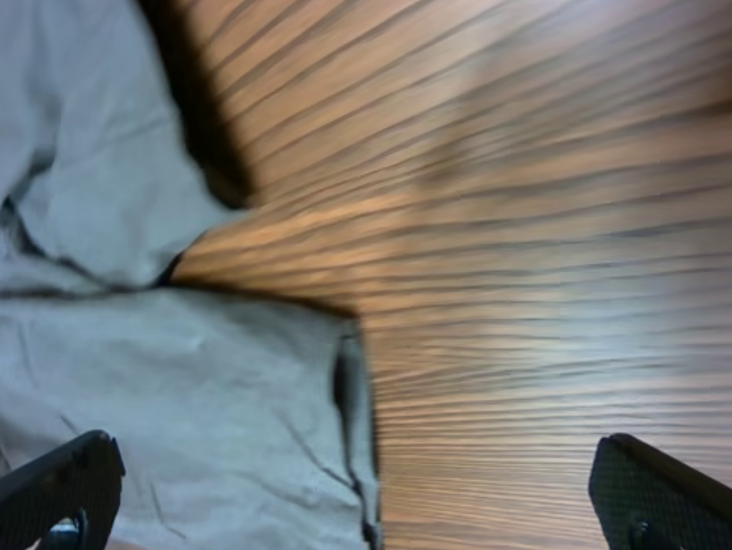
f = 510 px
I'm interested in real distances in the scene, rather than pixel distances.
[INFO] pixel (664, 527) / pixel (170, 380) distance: 25.6 centimeters
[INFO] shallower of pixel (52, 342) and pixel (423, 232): Pixel (423, 232)
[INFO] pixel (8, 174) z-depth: 25.9 centimeters
